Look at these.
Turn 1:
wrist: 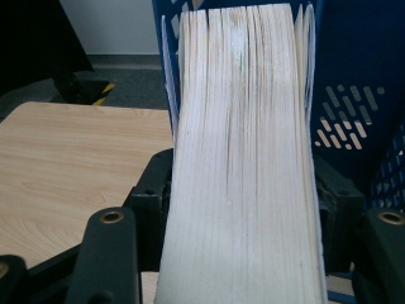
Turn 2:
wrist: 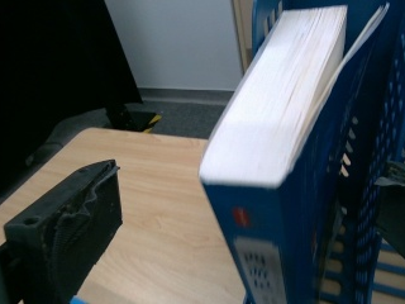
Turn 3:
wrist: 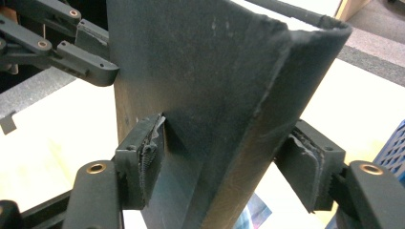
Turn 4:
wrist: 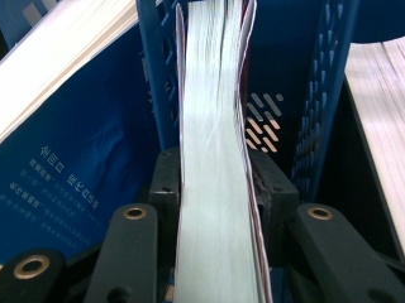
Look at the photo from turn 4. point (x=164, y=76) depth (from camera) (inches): 5.7
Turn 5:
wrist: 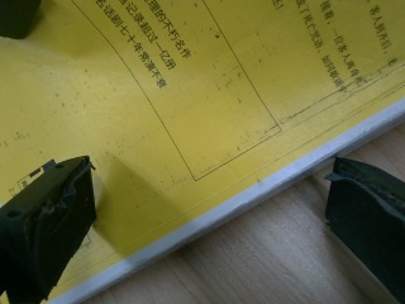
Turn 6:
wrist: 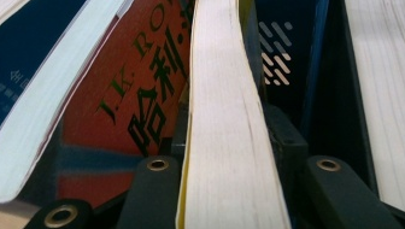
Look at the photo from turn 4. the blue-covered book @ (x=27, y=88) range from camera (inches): 4.5
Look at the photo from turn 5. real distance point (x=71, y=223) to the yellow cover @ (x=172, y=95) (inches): 1.9
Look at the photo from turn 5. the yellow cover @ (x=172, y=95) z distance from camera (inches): 3.5
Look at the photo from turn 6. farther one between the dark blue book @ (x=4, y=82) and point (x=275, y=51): point (x=275, y=51)
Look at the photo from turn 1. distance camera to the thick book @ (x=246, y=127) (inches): 3.4
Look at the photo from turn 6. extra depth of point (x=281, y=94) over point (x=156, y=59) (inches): 8.0
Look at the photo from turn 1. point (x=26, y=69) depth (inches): 60.3
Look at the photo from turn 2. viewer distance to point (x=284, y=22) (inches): 7.1
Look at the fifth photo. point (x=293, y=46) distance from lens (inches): 3.4
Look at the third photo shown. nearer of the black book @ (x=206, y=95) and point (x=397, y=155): black book @ (x=206, y=95)
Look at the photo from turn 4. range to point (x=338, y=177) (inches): 5.3
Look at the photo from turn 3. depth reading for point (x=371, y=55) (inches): 46.8
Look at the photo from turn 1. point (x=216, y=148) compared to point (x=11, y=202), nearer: point (x=216, y=148)
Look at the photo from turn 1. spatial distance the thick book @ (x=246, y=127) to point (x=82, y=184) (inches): 14.9
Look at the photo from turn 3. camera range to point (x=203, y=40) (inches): 2.4
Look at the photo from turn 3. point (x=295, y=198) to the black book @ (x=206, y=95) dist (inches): 9.7
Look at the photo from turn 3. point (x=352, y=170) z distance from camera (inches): 2.4
